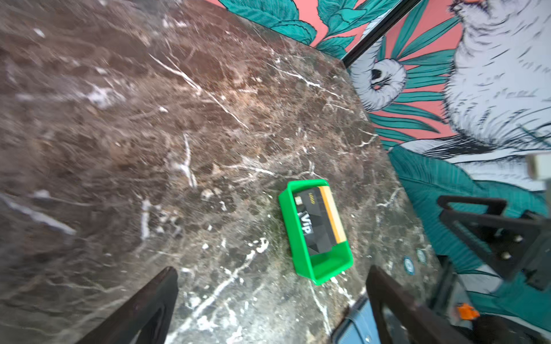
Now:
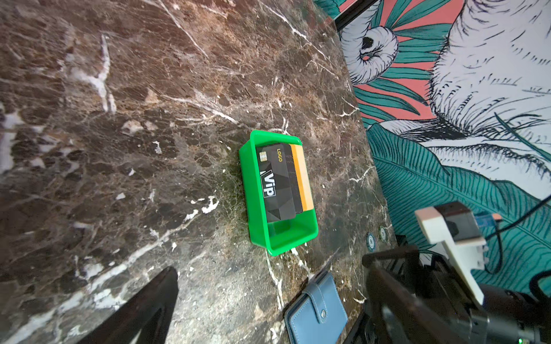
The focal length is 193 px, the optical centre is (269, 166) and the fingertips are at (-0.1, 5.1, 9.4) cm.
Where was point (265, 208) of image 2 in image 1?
[306, 244]
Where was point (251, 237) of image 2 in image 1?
[296, 269]
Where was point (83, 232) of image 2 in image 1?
[187, 275]
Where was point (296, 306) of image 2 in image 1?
[342, 331]
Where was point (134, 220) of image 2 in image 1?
[215, 263]
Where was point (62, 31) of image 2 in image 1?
[163, 139]
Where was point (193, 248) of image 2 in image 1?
[255, 282]
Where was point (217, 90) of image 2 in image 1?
[257, 152]
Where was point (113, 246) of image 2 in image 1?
[204, 284]
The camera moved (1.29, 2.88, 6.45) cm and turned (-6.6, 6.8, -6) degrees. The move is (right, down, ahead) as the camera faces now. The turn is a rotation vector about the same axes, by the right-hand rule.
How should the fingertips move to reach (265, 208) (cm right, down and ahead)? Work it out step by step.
Same point in image 1: (306, 244)
Lens distortion: small, but non-square pixels can throw off triangulation
Estimated depth ≈ 23.3 cm
Right of the camera ≈ -0.5 cm
Down from the camera ≈ 4.8 cm
Offset = (right, down, depth) - fingertips = (-0.5, 4.8, 23.3) - (-0.1, 5.1, 9.4) = (-0.4, -0.3, 13.9) cm
Between the fingers? no
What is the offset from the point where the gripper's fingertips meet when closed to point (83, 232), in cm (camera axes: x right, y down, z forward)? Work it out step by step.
Same point in image 1: (187, 275)
Lens distortion: small
Corrected for the turn = (187, 275) rotated by (6.6, -6.8, 6) degrees = (154, 243)
Shift in x = 154 - 83 = 71 px
Pixels from centre = 154 - 269 = -115 px
Depth = (focal length × move right - pixels from centre × move ahead) / shift = (193 × 1.29 - (-115) × 6.45) / 71 = (248.97 - (-741.75)) / 71 = 990.72 / 71 = 14.0 cm
Right of the camera ≈ -13.5 cm
Down from the camera ≈ 4.5 cm
Offset = (right, down, depth) - fingertips = (-13.5, 4.5, 14.0) - (-0.1, 5.1, 9.4) = (-13.4, -0.6, 4.6) cm
Between the fingers? no
